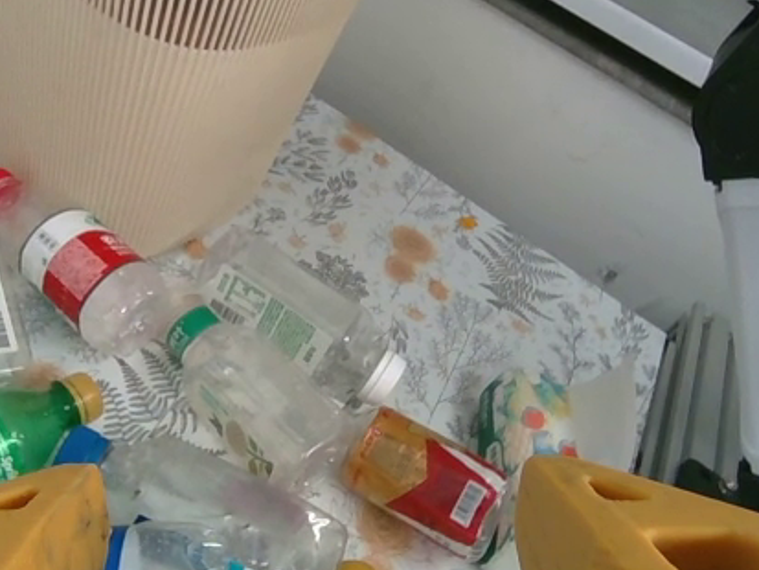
Advance the TCP 400 mm along its approach direction: would it remain short of the blue cap at (81,445)? Format: JSON
Answer: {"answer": false}
how far sideways is the blue cap at (81,445) from the tool tip
Use mm. No need to be exact. Format: JSON Count right as positive.
Answer: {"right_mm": -121}
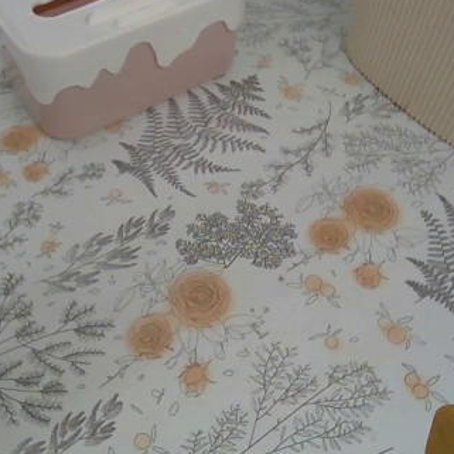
Advance the TCP 100 mm along its approach direction: would it remain short of the bare floral cloth at (180,331)? Format: JSON
Answer: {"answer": true}
